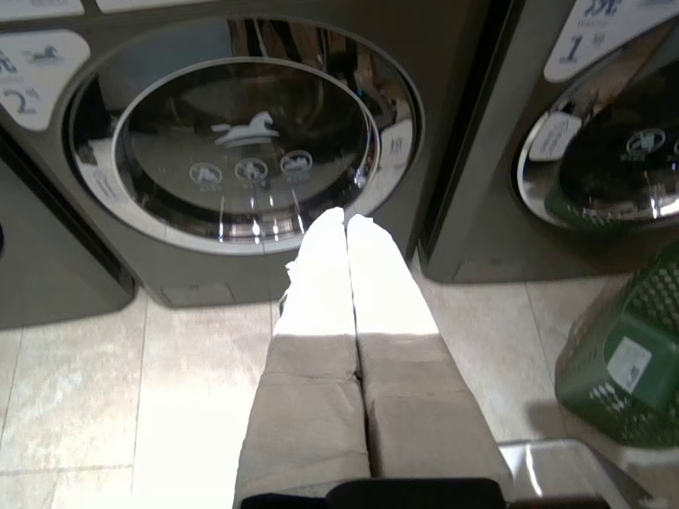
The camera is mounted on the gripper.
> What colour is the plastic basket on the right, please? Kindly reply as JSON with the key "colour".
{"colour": "green"}
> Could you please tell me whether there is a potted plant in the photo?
No, there is no potted plant in view.
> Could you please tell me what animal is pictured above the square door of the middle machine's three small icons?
The door is round; the animal is a horse.
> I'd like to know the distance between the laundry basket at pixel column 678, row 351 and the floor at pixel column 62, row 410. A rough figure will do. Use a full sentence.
Measured point to point, the laundry basket at pixel column 678, row 351 and the floor at pixel column 62, row 410 are 1474 millimetres apart.
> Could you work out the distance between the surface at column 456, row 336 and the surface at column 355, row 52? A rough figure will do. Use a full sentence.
The surface at column 355, row 52 lies at a distance from the surface at column 456, row 336 of about 809 millimetres.
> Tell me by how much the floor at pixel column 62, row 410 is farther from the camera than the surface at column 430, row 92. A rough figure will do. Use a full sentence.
The difference in camera distance, the floor at pixel column 62, row 410 minus the surface at column 430, row 92, is 426 millimetres.
